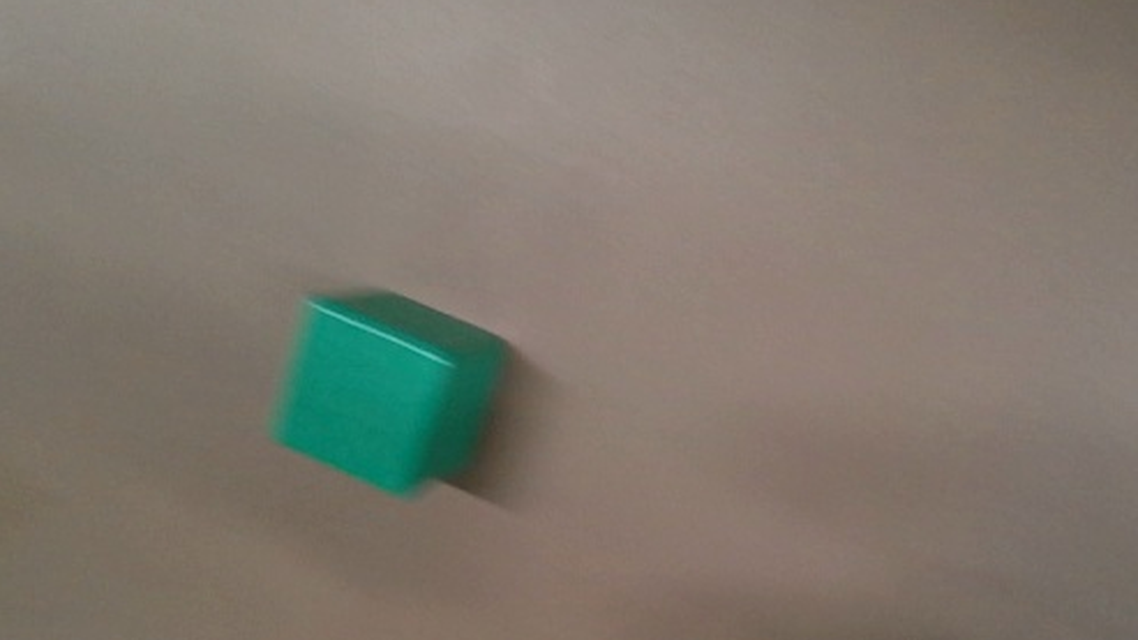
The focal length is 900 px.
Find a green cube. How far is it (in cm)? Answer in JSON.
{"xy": [384, 391], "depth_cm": 26.2}
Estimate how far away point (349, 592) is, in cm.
33.3
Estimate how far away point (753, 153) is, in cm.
27.9
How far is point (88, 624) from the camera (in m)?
0.36
